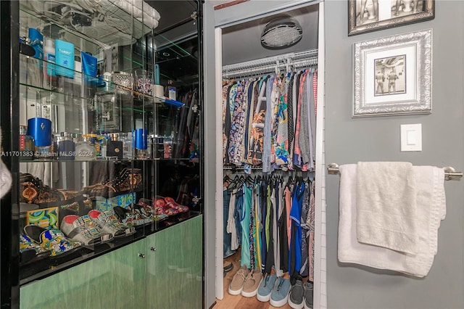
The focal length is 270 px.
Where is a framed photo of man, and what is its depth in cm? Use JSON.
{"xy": [393, 75], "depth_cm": 131.2}
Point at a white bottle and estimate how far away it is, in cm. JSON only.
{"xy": [48, 62], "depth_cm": 110.9}
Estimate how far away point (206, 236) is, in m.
1.769
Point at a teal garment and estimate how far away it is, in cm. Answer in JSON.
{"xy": [246, 227], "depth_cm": 215.0}
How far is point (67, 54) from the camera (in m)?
1.157
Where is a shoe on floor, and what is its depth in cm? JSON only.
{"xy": [238, 281], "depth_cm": 207.3}
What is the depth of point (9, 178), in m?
0.900
